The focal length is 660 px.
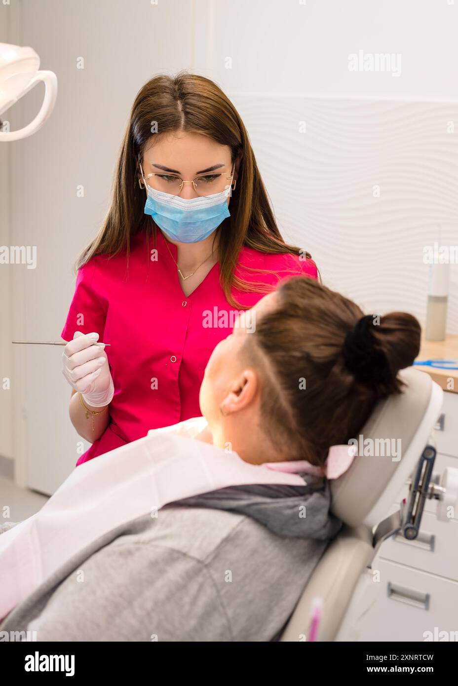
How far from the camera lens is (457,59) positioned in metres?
2.15

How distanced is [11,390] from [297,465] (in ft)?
8.33

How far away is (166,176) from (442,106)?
1184 millimetres

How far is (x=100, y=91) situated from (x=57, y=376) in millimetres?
1252

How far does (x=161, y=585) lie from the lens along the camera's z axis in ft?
2.74

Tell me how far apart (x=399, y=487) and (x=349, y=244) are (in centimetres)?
158

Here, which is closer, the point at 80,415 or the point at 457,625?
the point at 80,415

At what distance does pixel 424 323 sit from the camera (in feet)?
7.75

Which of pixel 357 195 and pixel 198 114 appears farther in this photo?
pixel 357 195

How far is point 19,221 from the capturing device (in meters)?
3.09

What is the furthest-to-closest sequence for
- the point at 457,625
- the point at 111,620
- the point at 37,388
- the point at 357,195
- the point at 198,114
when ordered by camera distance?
the point at 37,388 > the point at 357,195 > the point at 457,625 > the point at 198,114 > the point at 111,620

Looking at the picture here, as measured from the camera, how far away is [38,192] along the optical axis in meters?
2.99

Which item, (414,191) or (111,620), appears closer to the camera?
(111,620)

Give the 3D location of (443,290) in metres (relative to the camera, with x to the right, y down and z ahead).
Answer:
(0.71, -0.17, 2.20)

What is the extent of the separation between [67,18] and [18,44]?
0.36m

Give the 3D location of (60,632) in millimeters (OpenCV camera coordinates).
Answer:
(-202, 348, 796)

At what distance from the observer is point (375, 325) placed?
0.95 m

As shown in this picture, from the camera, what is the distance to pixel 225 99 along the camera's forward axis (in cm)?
150

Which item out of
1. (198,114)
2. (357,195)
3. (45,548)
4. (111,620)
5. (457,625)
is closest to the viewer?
(111,620)

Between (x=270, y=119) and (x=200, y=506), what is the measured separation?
183 centimetres

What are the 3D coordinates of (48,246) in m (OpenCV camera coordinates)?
(-0.81, -0.44, 2.99)

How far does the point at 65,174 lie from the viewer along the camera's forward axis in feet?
9.46

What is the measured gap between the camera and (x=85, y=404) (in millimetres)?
1603
